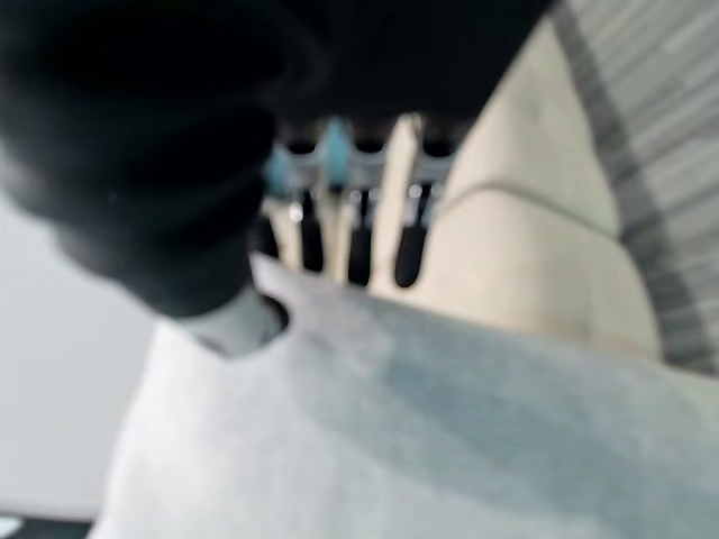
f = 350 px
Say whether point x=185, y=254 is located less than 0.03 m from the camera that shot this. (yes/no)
no
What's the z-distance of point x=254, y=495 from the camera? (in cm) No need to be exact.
Along the camera's viewing axis, point x=254, y=495 is 10 cm out.
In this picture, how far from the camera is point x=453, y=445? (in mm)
The distance from the camera to point x=453, y=445 is 110 mm.
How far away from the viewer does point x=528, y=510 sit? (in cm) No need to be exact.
Along the camera's viewing axis, point x=528, y=510 is 10 cm out.
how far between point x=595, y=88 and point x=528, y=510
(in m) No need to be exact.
Point x=595, y=88 and point x=528, y=510 are 0.78 m apart.
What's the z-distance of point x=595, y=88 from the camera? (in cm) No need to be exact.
Looking through the camera, point x=595, y=88 is about 63 cm away.
